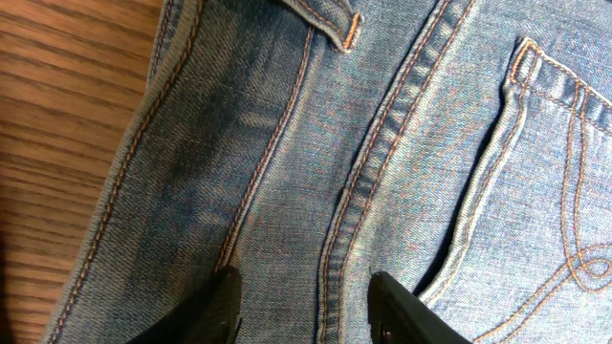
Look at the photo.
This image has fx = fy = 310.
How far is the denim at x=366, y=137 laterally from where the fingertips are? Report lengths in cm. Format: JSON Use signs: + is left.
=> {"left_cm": -2.3}
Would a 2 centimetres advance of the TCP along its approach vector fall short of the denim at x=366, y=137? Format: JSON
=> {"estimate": true}
